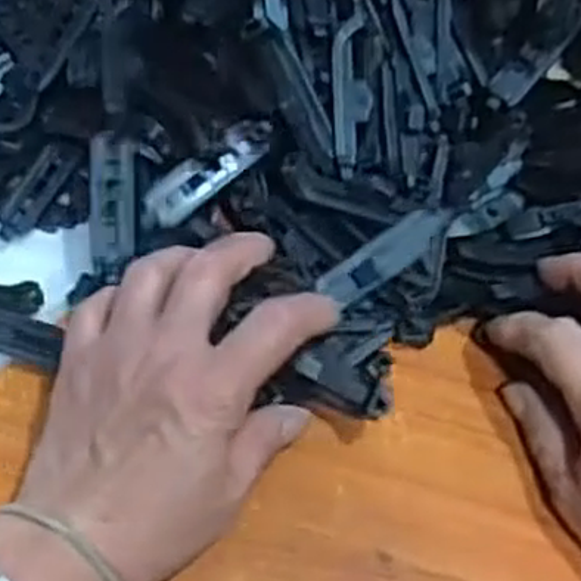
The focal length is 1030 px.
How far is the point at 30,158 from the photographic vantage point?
0.49m

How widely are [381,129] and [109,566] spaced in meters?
0.24

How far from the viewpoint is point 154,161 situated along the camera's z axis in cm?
46.4

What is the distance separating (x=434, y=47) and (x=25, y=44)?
0.20 metres

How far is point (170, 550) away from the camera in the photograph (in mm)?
370

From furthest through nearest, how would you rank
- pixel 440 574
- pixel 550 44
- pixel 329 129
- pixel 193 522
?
1. pixel 550 44
2. pixel 329 129
3. pixel 440 574
4. pixel 193 522

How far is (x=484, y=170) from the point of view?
0.52 meters

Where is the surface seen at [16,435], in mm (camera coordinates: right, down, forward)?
(-118, 62, 431)

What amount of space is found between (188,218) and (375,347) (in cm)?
10.1

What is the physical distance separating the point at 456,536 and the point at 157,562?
0.13 meters

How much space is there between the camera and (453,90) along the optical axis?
0.52 meters

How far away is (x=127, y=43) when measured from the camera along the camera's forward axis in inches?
18.50

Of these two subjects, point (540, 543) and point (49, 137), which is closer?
point (540, 543)

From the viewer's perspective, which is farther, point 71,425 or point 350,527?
point 350,527

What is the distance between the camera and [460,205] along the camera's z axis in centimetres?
50.8

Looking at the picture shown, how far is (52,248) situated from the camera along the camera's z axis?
491 mm

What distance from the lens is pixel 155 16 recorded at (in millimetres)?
478

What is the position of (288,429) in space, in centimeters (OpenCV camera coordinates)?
(-0.1, 5.8, 43.1)

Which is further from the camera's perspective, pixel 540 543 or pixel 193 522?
pixel 540 543

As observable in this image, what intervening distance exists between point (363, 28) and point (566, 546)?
243 millimetres

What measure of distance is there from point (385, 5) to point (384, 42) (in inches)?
0.70

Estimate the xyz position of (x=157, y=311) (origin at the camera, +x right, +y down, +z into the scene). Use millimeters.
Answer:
(-52, 8, 400)

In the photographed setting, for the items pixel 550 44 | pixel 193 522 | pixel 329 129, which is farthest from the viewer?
pixel 550 44
